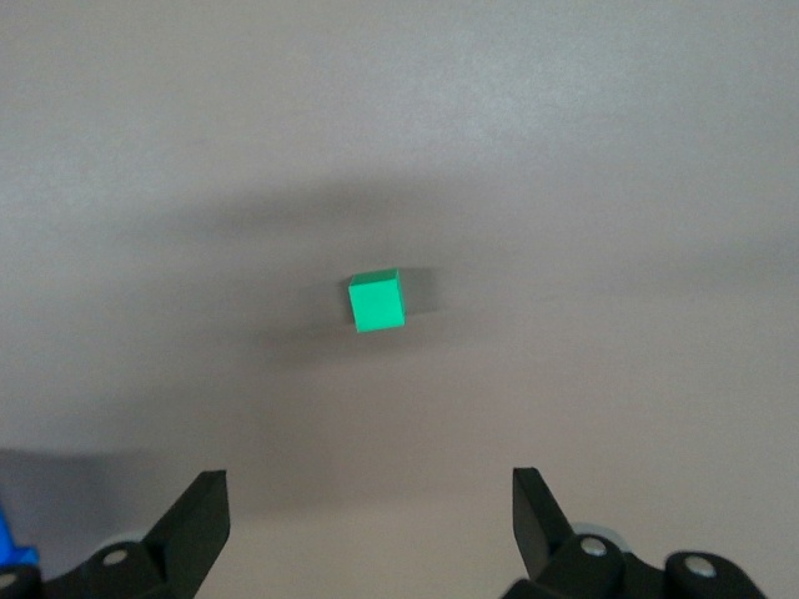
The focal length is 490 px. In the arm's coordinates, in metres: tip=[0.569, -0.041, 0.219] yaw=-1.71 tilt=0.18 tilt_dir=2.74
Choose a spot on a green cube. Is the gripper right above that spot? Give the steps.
Green cube: at (377, 301)
Spot straight below the gripper: (397, 306)
Offset right in the picture ≈ -0.015 m
Offset up in the picture ≈ 0.003 m
Picture right, in the arm's axes = (cos(yaw), sin(yaw)) = (cos(-1.71), sin(-1.71)) = (-0.139, -0.990)
Picture up, in the arm's axes = (-sin(yaw), cos(yaw)) = (0.990, -0.139)
Move = offset right × picture right + offset up × picture up = -0.015 × (-0.139, -0.990) + 0.003 × (0.990, -0.139) = (0.005, 0.014) m
Goal = tip + move = (0.569, -0.041) + (0.005, 0.014) = (0.574, -0.027) m
Length of the move = √(0.005² + 0.014²) = 0.015 m
Lined up (within 0.02 m)? 0.015 < 0.02, so yes
